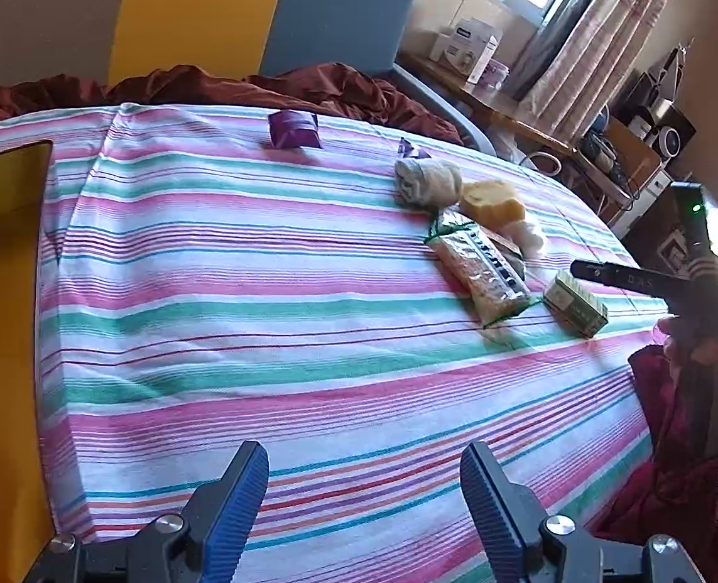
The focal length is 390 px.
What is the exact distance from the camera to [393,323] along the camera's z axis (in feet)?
0.829

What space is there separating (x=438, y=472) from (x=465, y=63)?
138.2cm

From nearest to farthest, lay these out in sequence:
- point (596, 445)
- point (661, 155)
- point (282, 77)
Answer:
point (596, 445) → point (282, 77) → point (661, 155)

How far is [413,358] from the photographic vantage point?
0.774ft

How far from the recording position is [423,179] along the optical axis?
0.374m

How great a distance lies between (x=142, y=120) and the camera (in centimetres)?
34.1

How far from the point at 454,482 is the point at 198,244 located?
212 mm

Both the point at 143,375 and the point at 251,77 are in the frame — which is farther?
the point at 251,77

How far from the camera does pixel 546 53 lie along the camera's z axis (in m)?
1.352

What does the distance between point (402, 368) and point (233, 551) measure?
167 millimetres

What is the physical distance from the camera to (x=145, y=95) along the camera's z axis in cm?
38.5

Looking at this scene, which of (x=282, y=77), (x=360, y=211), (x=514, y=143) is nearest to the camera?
(x=360, y=211)

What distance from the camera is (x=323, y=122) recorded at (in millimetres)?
476

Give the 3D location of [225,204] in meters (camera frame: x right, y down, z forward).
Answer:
(-0.102, -0.069, 0.280)

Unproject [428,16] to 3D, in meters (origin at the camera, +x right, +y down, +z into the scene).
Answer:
(0.252, -1.048, 1.166)

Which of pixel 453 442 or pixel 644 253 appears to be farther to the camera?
pixel 644 253

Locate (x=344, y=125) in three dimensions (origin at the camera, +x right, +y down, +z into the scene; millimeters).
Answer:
(-20, -226, 489)

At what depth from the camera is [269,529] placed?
0.135 metres

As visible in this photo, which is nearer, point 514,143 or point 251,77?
point 251,77

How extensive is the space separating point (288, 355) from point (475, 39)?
1358 mm

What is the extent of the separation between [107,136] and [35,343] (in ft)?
0.943

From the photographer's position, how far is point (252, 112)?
1.406 ft

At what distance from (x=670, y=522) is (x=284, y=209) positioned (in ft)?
1.270
